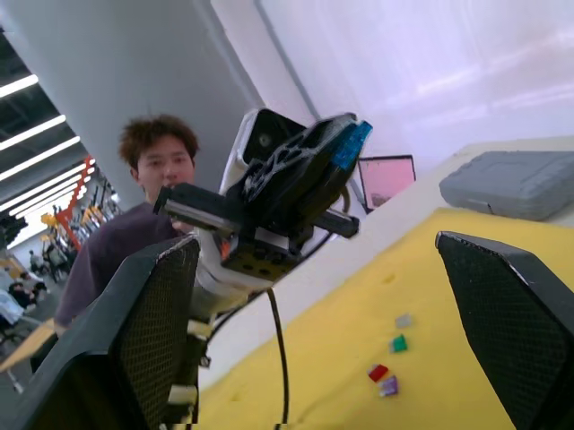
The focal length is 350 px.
What's the depth of the spot at pixel (526,334) in this frame, in centimetres? Digits only.
=> 6.8
What's the depth of the spot at pixel (393,263) in this frame, in centimetres? Digits only.
=> 53.9
What's the depth of the spot at pixel (553,25) in this frame, in centimetres? Digits only.
=> 68.3
What's the depth of the spot at pixel (465,301) in this frame, in centimetres? Digits only.
=> 9.1
What's the depth of the spot at pixel (466,256) in this frame, in centimetres? Digits only.
=> 8.9
What's the depth of the spot at pixel (263,414) in this frame, in centimetres? Digits only.
=> 39.3
